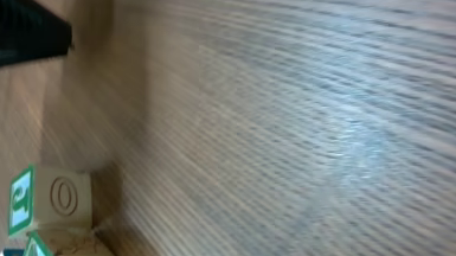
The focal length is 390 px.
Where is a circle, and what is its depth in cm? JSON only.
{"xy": [63, 194], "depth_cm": 18.0}
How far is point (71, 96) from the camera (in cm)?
22.8
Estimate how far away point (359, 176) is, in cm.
9.8
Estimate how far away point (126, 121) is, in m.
0.18
